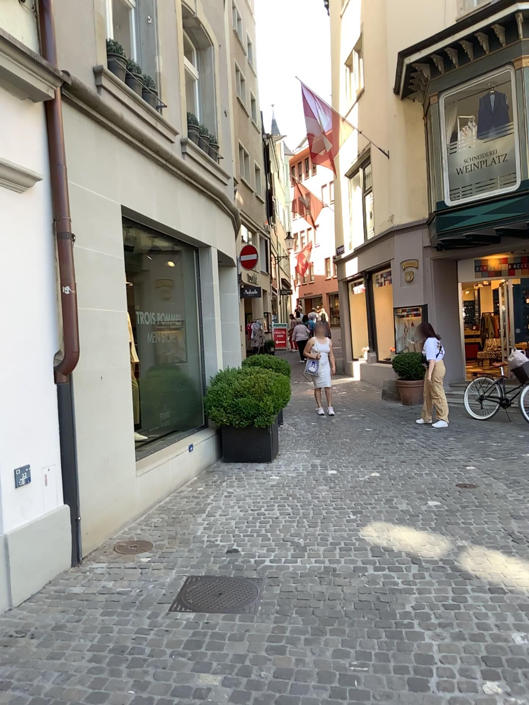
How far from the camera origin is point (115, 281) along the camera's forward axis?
4812mm

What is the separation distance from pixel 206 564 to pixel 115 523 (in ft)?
3.43

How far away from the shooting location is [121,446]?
4781 mm

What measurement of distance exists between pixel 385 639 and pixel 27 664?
5.84ft

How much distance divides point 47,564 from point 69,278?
1876mm

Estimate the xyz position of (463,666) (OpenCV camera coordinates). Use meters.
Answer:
(0.92, 1.48, 2.74)

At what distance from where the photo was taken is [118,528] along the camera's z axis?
4.72 meters

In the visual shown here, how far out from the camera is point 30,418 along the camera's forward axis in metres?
3.70

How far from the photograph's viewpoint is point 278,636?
3.06 meters

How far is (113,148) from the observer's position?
489 centimetres

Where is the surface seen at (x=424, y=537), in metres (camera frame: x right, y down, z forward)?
(1.18, 1.39, 4.36)

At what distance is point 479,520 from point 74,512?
3059 millimetres

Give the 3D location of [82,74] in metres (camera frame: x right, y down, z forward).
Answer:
(-1.38, -2.09, 4.44)

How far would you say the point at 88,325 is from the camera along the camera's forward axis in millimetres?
4504

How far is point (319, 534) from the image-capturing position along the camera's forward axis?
14.8 feet

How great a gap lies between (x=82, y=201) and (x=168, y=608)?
2.96m

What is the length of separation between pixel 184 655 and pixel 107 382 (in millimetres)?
2327

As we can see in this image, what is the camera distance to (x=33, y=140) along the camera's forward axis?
12.4 ft
